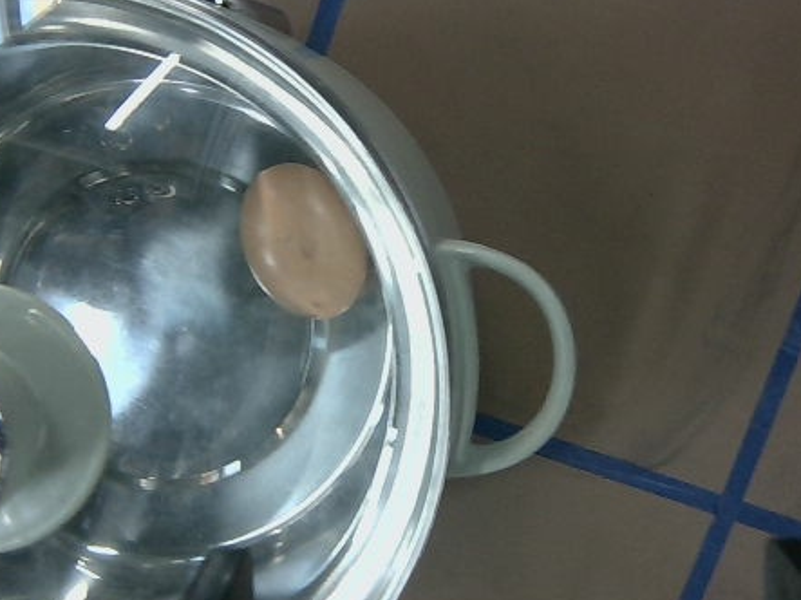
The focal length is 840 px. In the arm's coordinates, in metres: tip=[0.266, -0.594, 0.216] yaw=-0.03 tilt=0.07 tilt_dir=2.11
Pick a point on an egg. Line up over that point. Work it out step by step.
Egg: pixel (304, 250)
Where the gripper would land: (487, 363)
Error right in the picture ~ -0.065 m
Error up in the picture ~ 0.056 m
Picture right, in the arm's axes = (cos(yaw), sin(yaw)) = (cos(-0.03), sin(-0.03)) = (1.000, -0.030)
Picture up, in the arm's axes = (-sin(yaw), cos(yaw)) = (0.030, 1.000)
Move = error right * picture right + error up * picture up = -0.065 * (1.000, -0.030) + 0.056 * (0.030, 1.000) = (-0.063, 0.058) m
Goal = tip + move = (0.266, -0.594) + (-0.063, 0.058) = (0.203, -0.536) m
Length of the move = sqrt((-0.063)**2 + 0.058**2) = 0.086 m
Lined up before the move (within 0.02 m)? 0.086 >= 0.02, so no
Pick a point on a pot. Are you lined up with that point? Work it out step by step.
Pot: pixel (80, 114)
Where the gripper would land: (487, 363)
Error right in the picture ~ -0.141 m
Error up in the picture ~ 0.104 m
Picture right, in the arm's axes = (cos(yaw), sin(yaw)) = (cos(-0.03), sin(-0.03)) = (1.000, -0.030)
Picture up, in the arm's axes = (-sin(yaw), cos(yaw)) = (0.030, 1.000)
Move = error right * picture right + error up * picture up = -0.141 * (1.000, -0.030) + 0.104 * (0.030, 1.000) = (-0.138, 0.108) m
Goal = tip + move = (0.266, -0.594) + (-0.138, 0.108) = (0.128, -0.486) m
Length of the move = sqrt((-0.138)**2 + 0.108**2) = 0.175 m
Lined up (within 0.02 m)? 0.175 >= 0.02, so no
